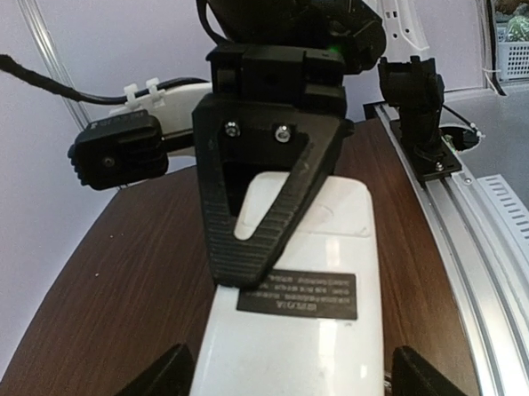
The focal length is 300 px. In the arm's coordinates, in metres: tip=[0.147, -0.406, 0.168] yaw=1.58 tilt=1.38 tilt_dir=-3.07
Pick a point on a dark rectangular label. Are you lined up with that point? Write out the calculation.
Dark rectangular label: pixel (293, 293)
Where the gripper would land if lowered vertically: (291, 363)
Offset right in the picture ≈ 0.008 m
Offset up in the picture ≈ 0.012 m
Picture right, in the arm's axes = (cos(yaw), sin(yaw)) = (cos(1.58), sin(1.58)) = (-0.009, 1.000)
Picture up, in the arm's axes = (-sin(yaw), cos(yaw)) = (-1.000, -0.009)
Move = offset right · picture right + offset up · picture up = 0.008 · (-0.009, 1.000) + 0.012 · (-1.000, -0.009) = (-0.012, 0.008) m
Goal = tip + move = (0.147, -0.406) + (-0.012, 0.008) = (0.135, -0.398) m
Distance to move = √((-0.012)² + 0.008²) = 0.014 m
Lined up (within 0.02 m)? 0.014 < 0.02, so yes
